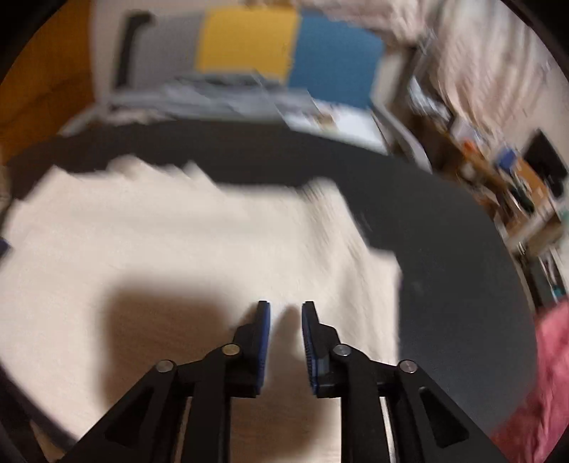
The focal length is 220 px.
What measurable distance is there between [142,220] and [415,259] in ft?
1.04

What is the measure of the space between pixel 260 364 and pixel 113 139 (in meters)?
0.50

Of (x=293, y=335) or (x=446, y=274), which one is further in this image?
(x=446, y=274)

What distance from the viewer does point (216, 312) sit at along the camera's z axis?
5.31 inches

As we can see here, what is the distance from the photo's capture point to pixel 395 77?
81.2cm

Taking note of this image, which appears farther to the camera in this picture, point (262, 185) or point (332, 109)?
point (332, 109)

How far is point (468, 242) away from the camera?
302mm

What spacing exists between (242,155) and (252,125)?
0.392 feet

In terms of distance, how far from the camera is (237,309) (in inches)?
5.48

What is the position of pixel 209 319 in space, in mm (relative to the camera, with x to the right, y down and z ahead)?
(-48, 45, 131)

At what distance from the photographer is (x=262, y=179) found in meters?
0.28

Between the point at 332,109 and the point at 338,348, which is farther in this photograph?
the point at 332,109

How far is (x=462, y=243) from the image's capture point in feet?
0.97

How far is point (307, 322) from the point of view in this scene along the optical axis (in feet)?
0.34

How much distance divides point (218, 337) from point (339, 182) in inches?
10.83

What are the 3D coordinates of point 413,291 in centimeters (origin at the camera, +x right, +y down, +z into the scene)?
(15.4, 4.9, 22.3)

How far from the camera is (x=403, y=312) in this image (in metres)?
0.21

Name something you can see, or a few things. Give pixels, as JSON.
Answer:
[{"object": "sweater", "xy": [178, 249]}]
